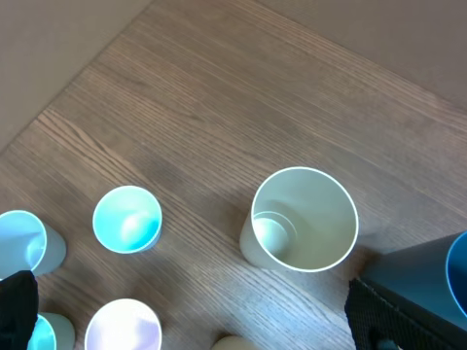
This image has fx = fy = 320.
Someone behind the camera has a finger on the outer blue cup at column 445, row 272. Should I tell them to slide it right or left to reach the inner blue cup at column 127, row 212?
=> Left
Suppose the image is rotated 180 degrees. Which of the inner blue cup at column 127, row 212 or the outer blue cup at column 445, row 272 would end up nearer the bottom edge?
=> The inner blue cup
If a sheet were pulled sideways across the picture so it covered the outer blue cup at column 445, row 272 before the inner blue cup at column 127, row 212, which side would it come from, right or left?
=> Right
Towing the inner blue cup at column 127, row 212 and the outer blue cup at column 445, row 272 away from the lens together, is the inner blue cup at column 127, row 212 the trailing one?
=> No
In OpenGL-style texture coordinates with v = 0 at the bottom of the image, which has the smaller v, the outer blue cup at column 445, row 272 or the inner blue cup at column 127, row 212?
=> The outer blue cup
